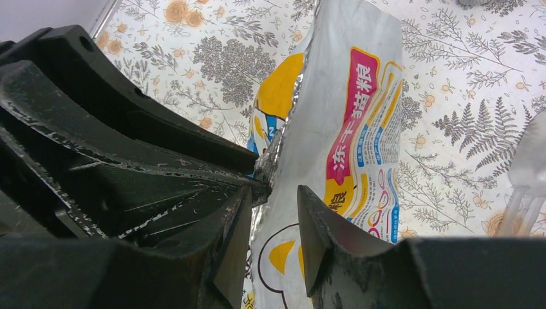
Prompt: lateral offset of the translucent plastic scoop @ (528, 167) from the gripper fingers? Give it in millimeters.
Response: Right by 327 mm

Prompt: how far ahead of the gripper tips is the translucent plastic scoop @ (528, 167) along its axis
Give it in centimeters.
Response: 13.7 cm

